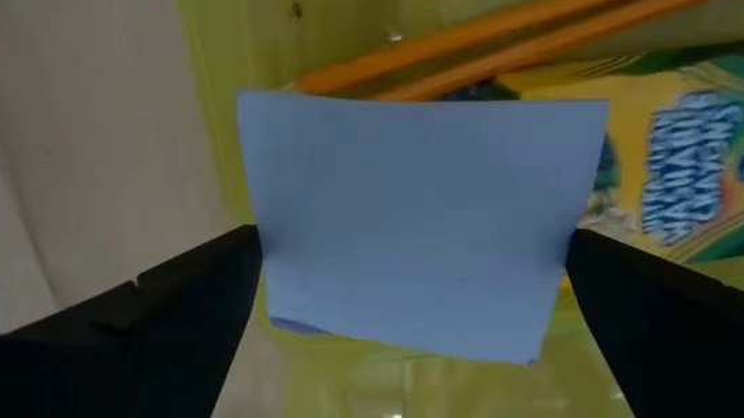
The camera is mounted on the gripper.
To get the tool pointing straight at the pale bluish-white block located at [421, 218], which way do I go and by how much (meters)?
0.001 m left, 0.010 m up
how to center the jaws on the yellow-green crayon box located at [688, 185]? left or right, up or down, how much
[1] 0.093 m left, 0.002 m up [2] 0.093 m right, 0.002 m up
2
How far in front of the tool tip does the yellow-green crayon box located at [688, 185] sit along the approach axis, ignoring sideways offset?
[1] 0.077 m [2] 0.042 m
2
